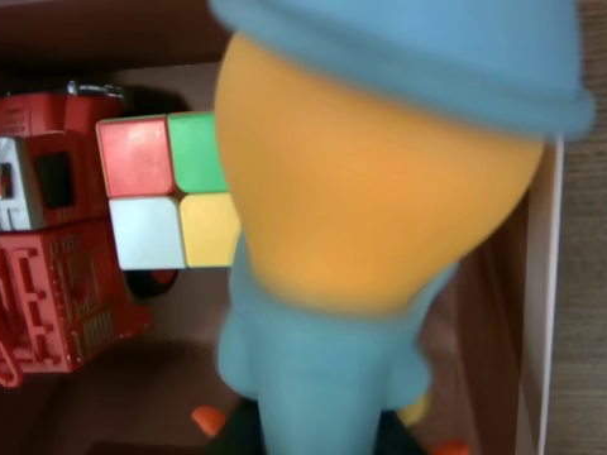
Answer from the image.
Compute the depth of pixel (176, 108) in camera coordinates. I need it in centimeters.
Around 18.0 centimetres.
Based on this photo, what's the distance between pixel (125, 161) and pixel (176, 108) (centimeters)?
Straight line: 5.6 centimetres.
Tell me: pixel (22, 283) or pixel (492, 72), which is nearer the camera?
Pixel (492, 72), by the look of it.
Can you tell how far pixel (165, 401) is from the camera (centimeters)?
About 21.0 centimetres from the camera.
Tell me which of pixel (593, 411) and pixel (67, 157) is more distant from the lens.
Pixel (593, 411) lies farther out.
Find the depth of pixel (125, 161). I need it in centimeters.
Maybe 13.3 centimetres.
